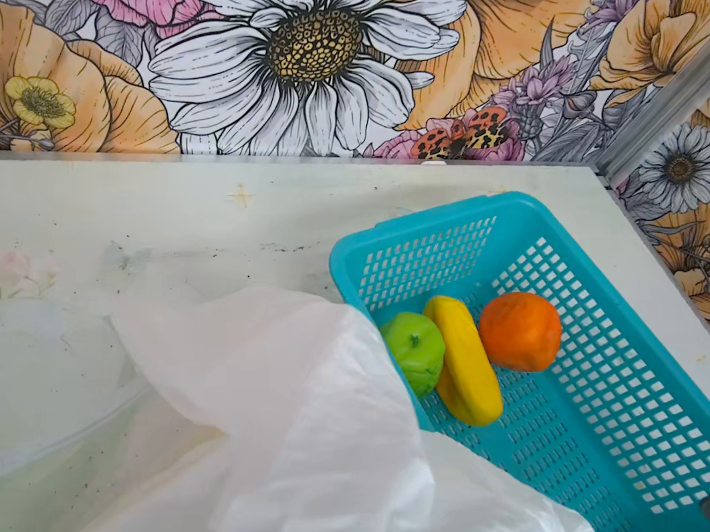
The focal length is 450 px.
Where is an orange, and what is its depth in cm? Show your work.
Location: (517, 319)
Edges: (520, 293), (520, 370)
Size in pixels = 370 - 293 = 77 px
Physical size ≈ 7.1 cm
Depth = focal length × physical size / size in pixels = 450 × 7.1 / 77 = 41.5 cm
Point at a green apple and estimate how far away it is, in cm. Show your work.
Location: (410, 335)
Edges: (399, 314), (438, 380)
Size in pixels = √((438 - 399)² + (380 - 314)²) = 77 px
Physical size ≈ 6.3 cm
Depth = focal length × physical size / size in pixels = 450 × 6.3 / 77 = 36.8 cm
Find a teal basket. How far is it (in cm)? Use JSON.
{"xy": [607, 433], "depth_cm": 44.4}
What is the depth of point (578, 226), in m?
0.649
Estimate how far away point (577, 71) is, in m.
0.605
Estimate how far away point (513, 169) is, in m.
0.679
